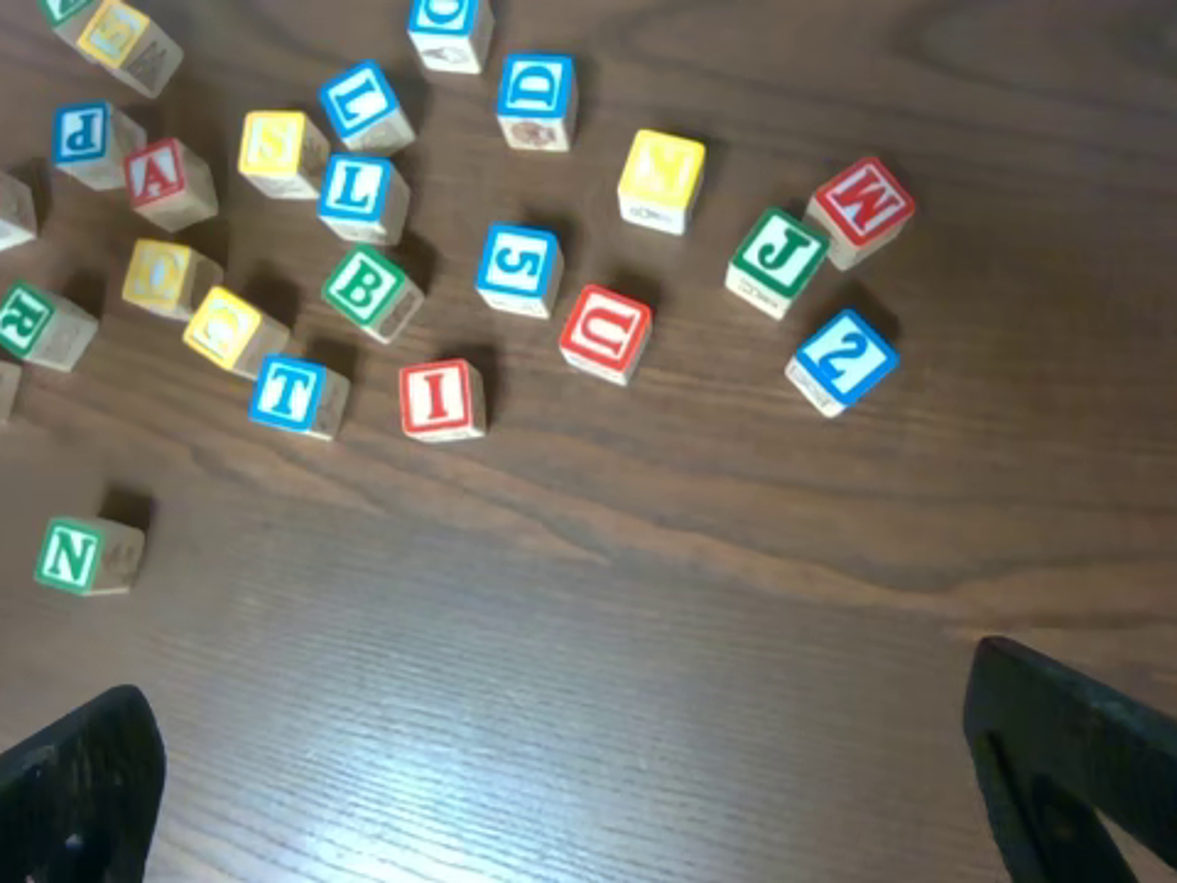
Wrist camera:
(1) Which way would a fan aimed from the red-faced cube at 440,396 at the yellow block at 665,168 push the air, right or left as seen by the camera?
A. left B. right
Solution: B
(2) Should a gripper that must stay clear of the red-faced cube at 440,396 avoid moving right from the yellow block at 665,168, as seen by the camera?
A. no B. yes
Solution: A
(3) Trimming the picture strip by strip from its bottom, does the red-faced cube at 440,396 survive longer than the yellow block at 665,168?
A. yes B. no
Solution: B
